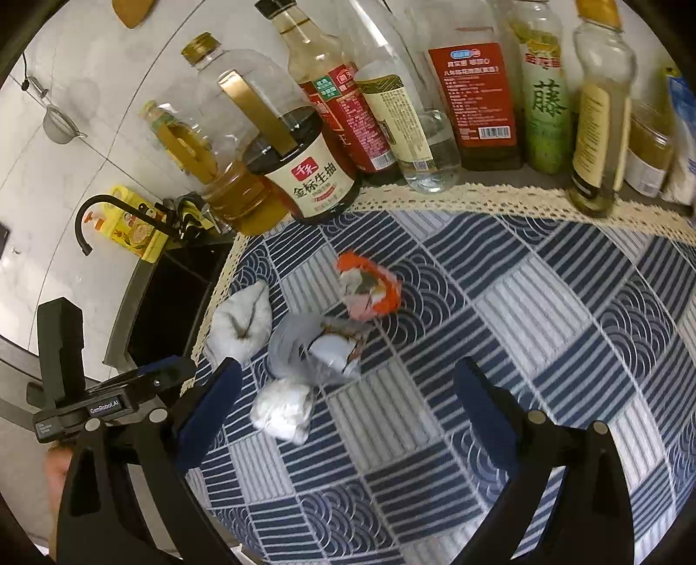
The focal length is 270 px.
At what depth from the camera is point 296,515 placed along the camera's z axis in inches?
7.02

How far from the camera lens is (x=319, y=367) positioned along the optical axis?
20.4 cm

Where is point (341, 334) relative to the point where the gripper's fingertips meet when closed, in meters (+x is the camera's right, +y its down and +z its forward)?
(-0.004, 0.000, 0.079)

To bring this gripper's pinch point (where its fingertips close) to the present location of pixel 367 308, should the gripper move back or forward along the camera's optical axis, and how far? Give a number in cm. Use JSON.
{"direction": "forward", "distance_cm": 7.4}

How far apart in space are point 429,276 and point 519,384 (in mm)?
117

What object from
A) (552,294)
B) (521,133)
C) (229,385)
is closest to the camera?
(229,385)

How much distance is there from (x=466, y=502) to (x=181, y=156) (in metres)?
0.422

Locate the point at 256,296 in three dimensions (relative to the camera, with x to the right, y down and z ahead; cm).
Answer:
(-9.5, 0.9, 27.8)

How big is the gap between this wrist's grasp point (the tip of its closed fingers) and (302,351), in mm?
79

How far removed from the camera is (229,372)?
3.89 inches

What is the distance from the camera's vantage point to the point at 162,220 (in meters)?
0.567

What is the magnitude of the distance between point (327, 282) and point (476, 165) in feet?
0.656

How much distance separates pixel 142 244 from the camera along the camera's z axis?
574 mm

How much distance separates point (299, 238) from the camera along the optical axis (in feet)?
1.067

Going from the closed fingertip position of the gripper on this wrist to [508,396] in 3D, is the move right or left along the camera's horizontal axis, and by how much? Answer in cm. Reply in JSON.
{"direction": "right", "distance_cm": 5.6}

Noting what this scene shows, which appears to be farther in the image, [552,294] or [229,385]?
[552,294]

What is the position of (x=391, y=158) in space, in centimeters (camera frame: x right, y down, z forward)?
(5.0, -14.0, 26.1)

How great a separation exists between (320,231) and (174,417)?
0.272 meters

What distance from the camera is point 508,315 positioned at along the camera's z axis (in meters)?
0.175

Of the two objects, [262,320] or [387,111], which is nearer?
[387,111]

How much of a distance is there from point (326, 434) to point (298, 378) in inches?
2.30

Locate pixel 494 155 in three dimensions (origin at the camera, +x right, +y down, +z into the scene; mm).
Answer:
(148, -131, 210)

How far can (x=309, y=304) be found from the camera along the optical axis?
27.4 centimetres

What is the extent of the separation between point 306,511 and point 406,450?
0.115 m

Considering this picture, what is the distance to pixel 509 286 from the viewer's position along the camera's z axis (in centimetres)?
18.3

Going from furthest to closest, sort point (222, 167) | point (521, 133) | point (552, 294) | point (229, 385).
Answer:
1. point (222, 167)
2. point (521, 133)
3. point (552, 294)
4. point (229, 385)

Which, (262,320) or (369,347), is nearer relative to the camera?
(369,347)
